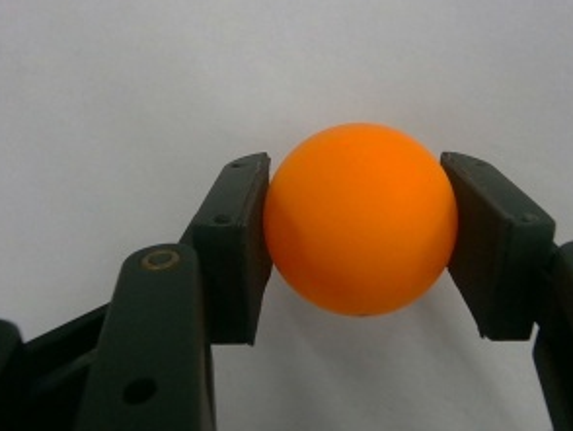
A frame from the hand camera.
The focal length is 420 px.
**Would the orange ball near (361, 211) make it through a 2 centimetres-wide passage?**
Nope.

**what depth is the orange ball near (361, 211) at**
Depth: 0.086 metres.

